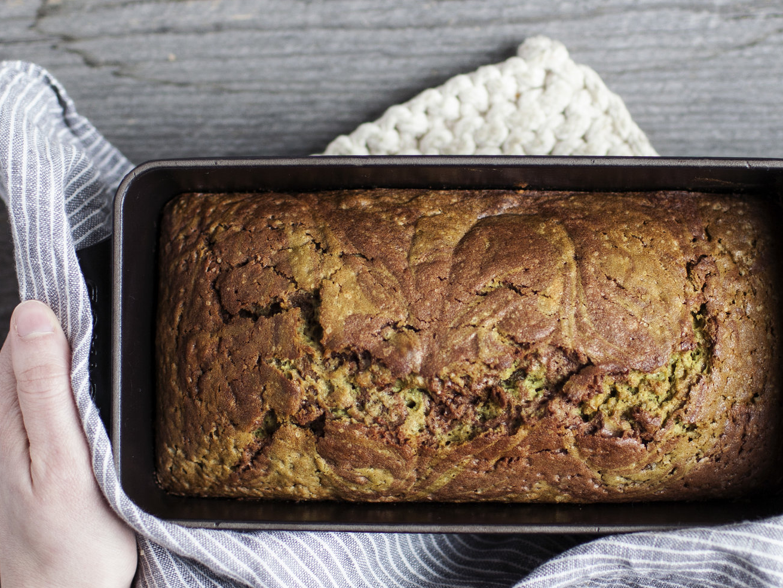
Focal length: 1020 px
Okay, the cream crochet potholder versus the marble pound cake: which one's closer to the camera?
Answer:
marble pound cake
